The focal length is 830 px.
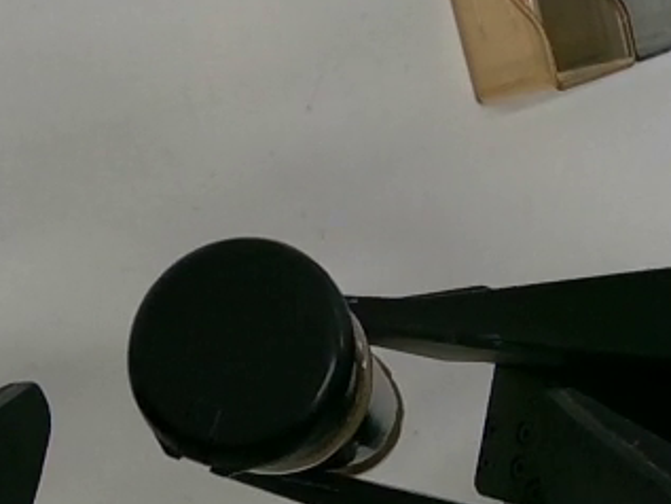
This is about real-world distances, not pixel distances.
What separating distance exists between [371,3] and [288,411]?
1.255 feet

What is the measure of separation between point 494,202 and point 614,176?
0.131 metres

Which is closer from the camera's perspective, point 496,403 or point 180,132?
point 496,403

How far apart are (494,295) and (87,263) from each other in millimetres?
232

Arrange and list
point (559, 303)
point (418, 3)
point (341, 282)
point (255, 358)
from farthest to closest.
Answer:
1. point (418, 3)
2. point (341, 282)
3. point (559, 303)
4. point (255, 358)

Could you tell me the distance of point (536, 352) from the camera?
0.184 m

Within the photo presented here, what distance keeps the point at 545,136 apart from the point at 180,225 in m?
0.277

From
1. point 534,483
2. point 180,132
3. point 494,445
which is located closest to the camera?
point 534,483

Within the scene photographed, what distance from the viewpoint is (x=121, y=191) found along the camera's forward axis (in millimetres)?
381

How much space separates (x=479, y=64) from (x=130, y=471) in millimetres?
311

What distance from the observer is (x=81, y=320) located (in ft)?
1.201

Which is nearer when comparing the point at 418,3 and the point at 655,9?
the point at 418,3

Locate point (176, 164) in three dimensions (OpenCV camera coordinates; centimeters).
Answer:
(-7.6, -4.2, 39.8)

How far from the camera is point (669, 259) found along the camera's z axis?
646 millimetres

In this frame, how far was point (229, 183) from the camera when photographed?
1.364 ft

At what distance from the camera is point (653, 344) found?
0.170 metres

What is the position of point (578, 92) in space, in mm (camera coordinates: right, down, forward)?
(169, -111, 586)

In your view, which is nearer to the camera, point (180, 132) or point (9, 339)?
point (9, 339)

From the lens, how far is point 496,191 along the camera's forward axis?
531 millimetres

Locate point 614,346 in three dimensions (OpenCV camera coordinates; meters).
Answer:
(0.059, 0.020, 0.175)

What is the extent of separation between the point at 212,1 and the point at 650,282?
30.2cm

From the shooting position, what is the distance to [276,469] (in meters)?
0.146

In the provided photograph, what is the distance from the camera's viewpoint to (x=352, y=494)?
0.185 meters
